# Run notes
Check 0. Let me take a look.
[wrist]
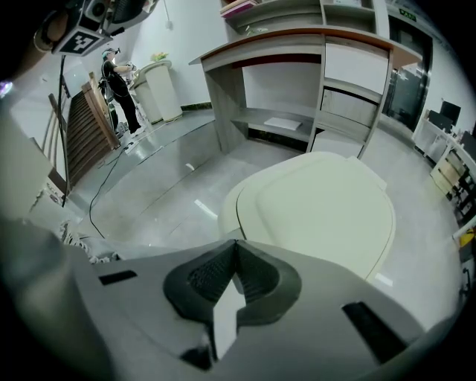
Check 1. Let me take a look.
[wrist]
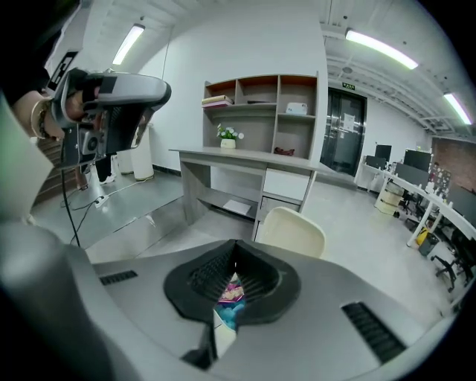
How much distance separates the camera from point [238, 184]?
113.7cm.

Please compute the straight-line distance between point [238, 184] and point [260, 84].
91.1cm.

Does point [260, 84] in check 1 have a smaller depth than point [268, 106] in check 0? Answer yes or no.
Yes.

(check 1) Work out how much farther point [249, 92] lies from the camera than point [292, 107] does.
14.2cm.

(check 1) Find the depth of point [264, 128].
83.7cm.

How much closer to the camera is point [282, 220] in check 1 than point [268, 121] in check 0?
35.5cm.

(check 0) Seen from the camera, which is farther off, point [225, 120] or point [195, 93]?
Point [195, 93].

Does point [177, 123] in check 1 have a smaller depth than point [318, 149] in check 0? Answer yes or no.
No.

